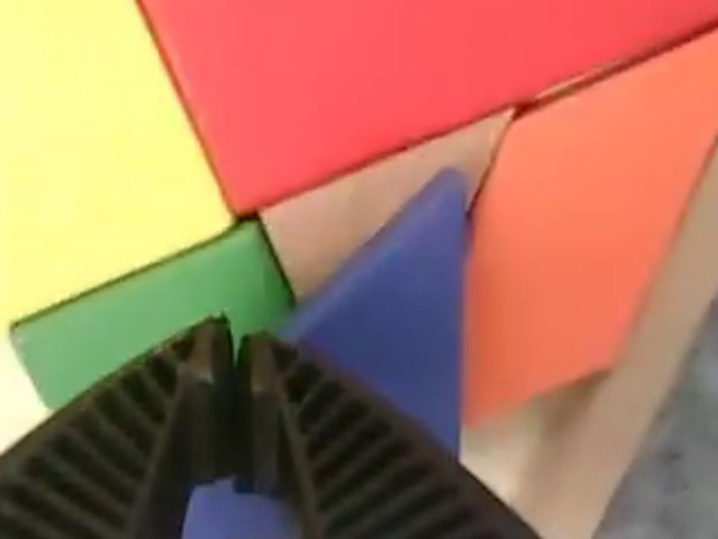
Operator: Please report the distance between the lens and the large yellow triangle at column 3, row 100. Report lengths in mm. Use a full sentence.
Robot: The camera is separated from the large yellow triangle at column 3, row 100 by 123 millimeters.
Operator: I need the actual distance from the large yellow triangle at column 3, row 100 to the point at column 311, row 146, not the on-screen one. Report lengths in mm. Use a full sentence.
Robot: The point at column 311, row 146 lies at a distance from the large yellow triangle at column 3, row 100 of about 39 millimeters.
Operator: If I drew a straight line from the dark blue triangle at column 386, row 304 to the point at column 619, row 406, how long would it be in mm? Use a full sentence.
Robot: The dark blue triangle at column 386, row 304 and the point at column 619, row 406 are 41 millimeters apart.
